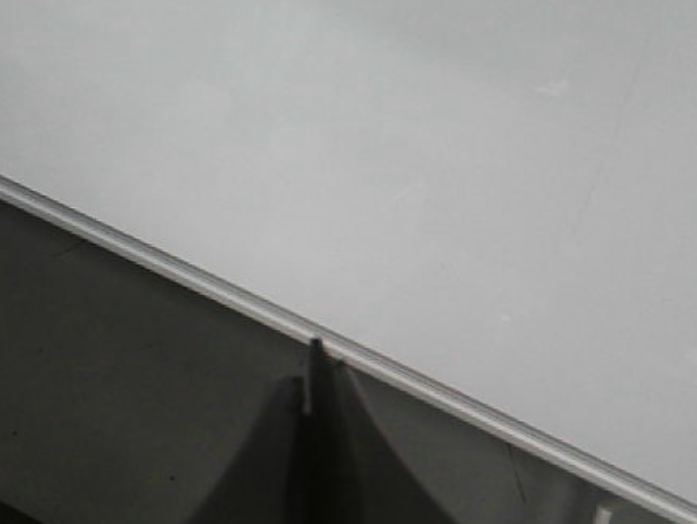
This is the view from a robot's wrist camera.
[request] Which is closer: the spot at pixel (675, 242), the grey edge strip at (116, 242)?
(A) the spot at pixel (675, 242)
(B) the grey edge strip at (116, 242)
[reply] A
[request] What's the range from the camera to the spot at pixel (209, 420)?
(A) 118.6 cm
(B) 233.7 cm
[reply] A
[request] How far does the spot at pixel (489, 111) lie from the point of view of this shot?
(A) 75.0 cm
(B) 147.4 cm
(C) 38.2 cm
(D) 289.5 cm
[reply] C
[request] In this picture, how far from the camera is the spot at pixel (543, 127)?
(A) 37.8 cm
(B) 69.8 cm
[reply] A
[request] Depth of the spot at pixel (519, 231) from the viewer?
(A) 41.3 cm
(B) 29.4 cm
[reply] A
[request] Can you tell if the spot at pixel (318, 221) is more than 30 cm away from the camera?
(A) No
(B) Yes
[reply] B
